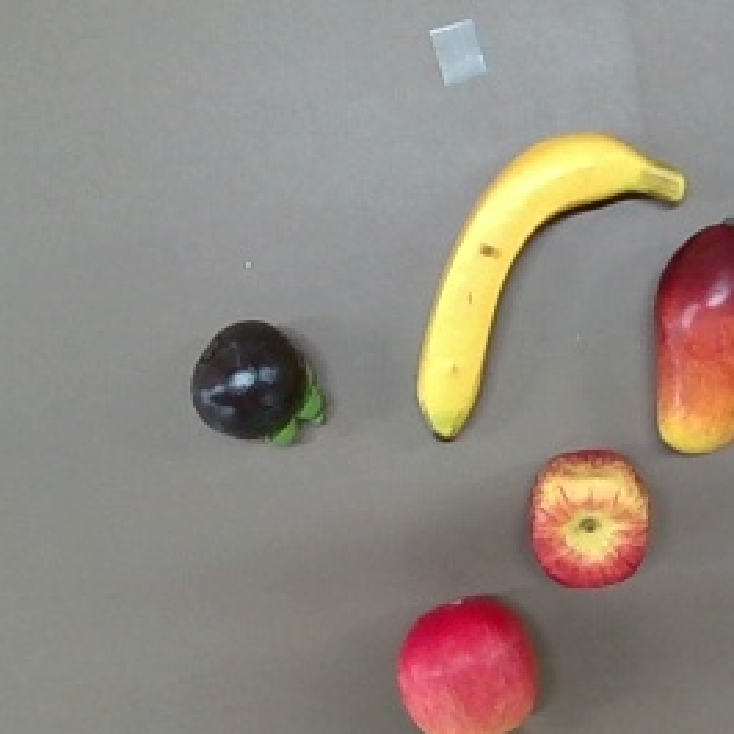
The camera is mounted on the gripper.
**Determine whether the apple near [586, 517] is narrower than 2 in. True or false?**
false

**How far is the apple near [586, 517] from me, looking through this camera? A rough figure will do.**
55 cm

